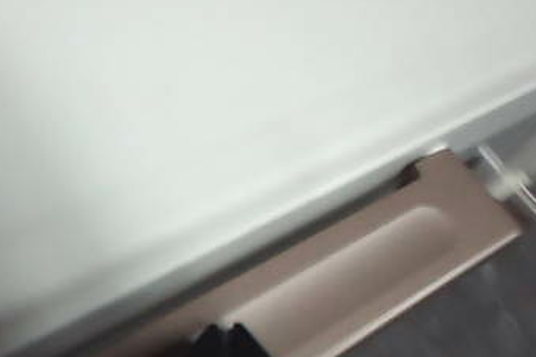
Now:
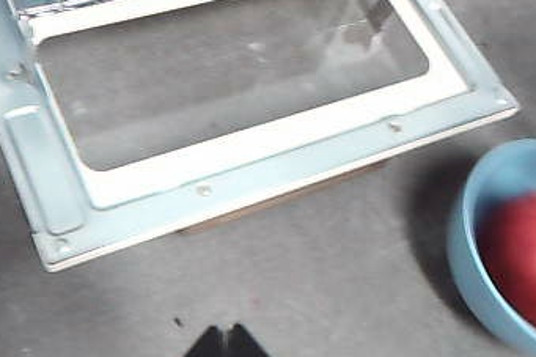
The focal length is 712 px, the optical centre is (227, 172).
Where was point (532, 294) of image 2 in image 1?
out of view
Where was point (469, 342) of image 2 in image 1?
out of view
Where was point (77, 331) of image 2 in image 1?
out of view
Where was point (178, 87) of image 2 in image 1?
out of view
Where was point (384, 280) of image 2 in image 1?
out of view
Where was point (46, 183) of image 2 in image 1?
out of view
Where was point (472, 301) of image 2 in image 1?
out of view
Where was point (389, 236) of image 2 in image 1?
out of view
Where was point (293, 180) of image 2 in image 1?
out of view
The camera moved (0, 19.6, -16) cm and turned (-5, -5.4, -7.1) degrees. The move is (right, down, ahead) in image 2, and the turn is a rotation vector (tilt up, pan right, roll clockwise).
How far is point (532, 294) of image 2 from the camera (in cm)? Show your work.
Same point in image 1: out of view, so can't triangulate
Depth ≈ 36.3 cm
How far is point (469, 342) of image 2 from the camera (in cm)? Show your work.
Same point in image 1: out of view, so can't triangulate
Depth ≈ 39.9 cm
